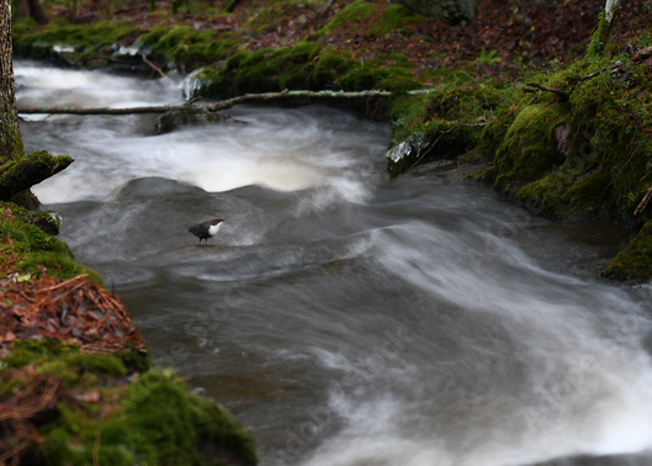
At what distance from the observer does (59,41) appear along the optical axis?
54.4ft

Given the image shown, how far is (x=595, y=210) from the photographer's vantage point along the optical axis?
771 centimetres

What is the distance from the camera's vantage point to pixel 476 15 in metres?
12.1

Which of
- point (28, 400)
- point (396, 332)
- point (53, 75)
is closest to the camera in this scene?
point (28, 400)

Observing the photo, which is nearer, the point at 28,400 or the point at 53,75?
the point at 28,400

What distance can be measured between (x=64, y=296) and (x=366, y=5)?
9284 mm

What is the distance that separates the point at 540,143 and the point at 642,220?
4.76 feet

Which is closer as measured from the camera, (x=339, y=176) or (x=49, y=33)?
(x=339, y=176)

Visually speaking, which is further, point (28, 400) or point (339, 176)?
point (339, 176)

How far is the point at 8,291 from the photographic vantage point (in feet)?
15.0

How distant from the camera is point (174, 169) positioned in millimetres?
9642

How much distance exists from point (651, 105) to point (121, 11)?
47.6ft

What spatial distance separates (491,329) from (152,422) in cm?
315

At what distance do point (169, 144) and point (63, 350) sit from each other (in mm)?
6597

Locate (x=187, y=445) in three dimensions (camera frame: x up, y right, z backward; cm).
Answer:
(-90, -59, -370)

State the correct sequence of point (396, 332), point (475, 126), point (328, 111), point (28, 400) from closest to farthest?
point (28, 400)
point (396, 332)
point (475, 126)
point (328, 111)

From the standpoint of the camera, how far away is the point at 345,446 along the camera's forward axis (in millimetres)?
4609

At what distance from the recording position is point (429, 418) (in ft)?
16.5

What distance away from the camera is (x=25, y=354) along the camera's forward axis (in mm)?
3881

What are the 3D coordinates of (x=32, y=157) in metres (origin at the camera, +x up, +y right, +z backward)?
(0.57, -2.22, -6.42)

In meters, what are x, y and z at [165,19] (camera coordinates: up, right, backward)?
(4.38, -3.28, -17.56)

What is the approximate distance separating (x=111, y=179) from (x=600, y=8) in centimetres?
615

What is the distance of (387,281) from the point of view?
6768 millimetres
